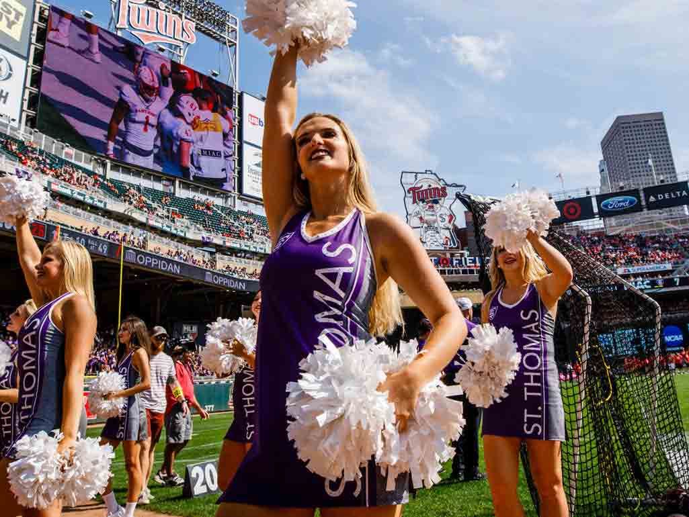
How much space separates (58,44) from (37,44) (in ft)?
3.96

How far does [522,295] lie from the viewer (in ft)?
10.8

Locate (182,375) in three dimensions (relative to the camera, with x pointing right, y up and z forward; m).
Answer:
(-2.42, -1.75, 7.96)

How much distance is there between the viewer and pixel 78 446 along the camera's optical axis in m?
2.24

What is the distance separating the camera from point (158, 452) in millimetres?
9578

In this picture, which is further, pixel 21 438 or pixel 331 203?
pixel 21 438

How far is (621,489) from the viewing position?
13.2ft

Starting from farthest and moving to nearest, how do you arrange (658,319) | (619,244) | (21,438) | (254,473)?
(619,244)
(658,319)
(21,438)
(254,473)

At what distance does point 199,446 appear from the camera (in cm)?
972

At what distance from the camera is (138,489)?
15.8 feet

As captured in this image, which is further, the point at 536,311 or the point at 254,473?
the point at 536,311

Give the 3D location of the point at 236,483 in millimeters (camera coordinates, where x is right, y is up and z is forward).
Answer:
(-272, -571, 1353)

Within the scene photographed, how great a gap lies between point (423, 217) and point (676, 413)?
34.5m

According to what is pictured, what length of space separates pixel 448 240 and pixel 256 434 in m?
38.8

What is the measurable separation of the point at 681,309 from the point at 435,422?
45.8m

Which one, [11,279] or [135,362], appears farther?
[11,279]

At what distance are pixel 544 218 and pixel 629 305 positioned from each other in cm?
280

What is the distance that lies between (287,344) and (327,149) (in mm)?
638

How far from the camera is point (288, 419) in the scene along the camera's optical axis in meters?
1.31

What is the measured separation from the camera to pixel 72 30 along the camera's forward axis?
113 feet

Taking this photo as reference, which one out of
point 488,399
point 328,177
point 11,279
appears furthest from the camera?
point 11,279

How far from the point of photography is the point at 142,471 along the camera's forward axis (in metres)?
5.48

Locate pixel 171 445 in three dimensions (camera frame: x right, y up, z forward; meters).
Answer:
(-2.20, -2.38, 6.79)
